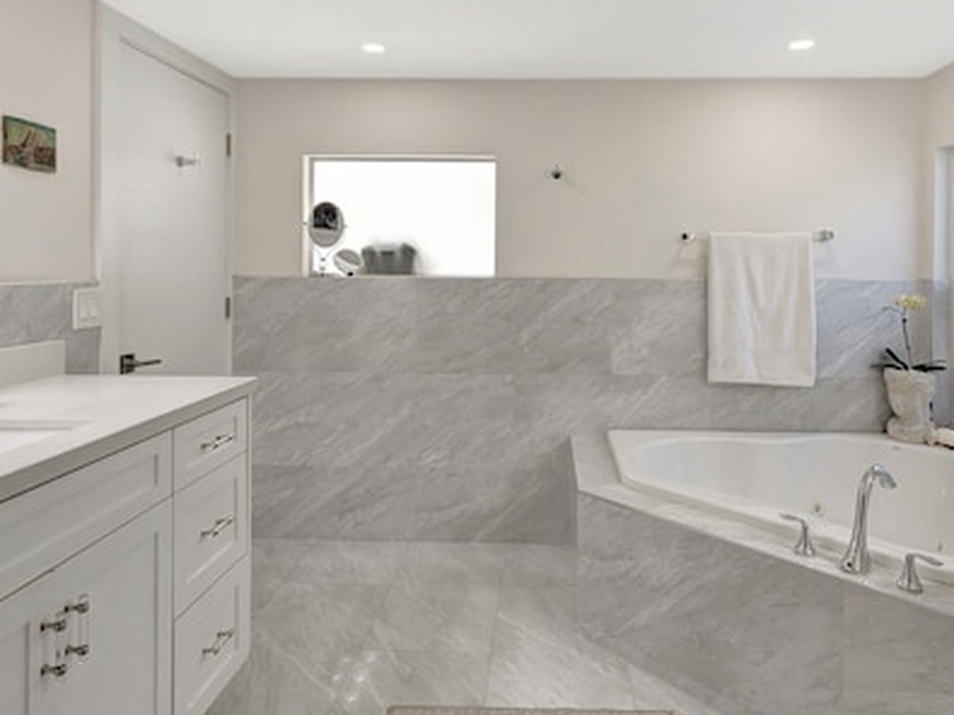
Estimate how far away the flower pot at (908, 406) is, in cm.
282.0
